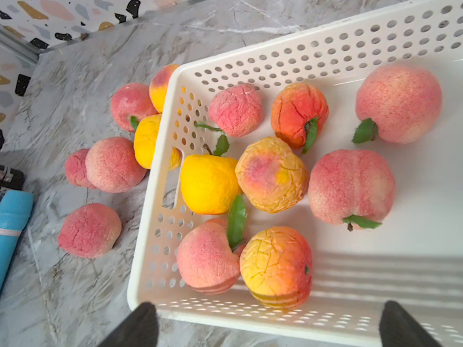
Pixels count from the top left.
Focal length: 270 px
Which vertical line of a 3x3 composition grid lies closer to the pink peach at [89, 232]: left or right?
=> Left.
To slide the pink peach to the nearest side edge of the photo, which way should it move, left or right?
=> Left.
